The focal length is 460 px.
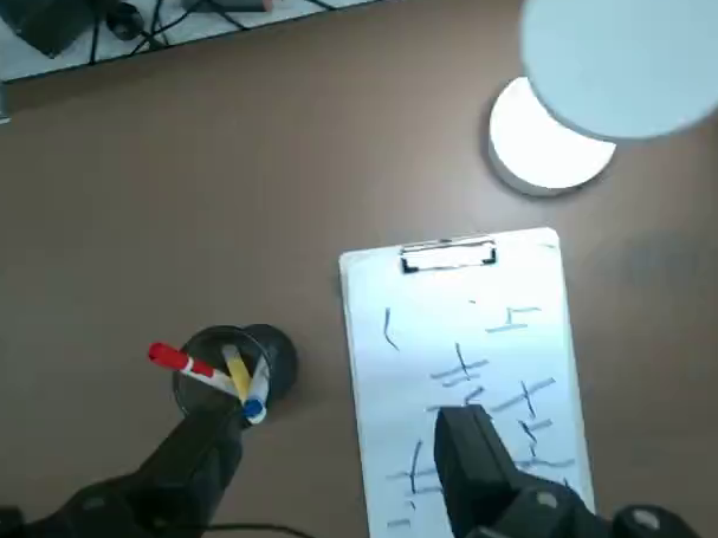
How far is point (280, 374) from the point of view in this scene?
0.428m

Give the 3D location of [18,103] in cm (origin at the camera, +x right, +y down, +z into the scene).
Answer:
(-38.8, -18.9, 52.9)

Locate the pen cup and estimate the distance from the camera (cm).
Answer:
(230, 374), 41.5 cm

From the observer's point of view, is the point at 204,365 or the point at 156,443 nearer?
the point at 204,365

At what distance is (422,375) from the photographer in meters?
0.459

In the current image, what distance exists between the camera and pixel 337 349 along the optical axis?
47.2 cm

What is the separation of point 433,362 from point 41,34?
53.9 centimetres

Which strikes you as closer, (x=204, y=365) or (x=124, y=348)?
(x=204, y=365)

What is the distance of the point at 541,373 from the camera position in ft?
1.468

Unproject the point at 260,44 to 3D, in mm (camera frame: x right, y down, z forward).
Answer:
(-108, -247, 504)

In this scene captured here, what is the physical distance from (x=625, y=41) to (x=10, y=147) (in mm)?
610

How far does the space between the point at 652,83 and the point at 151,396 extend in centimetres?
51.2

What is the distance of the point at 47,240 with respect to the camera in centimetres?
51.4

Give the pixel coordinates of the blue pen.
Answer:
(252,407)

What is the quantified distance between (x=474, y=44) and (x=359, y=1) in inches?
5.31

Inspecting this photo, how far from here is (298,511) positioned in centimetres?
46.6

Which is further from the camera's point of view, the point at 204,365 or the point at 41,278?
the point at 41,278

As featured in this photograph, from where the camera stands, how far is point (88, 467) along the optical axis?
49.3 cm

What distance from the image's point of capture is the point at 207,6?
503mm
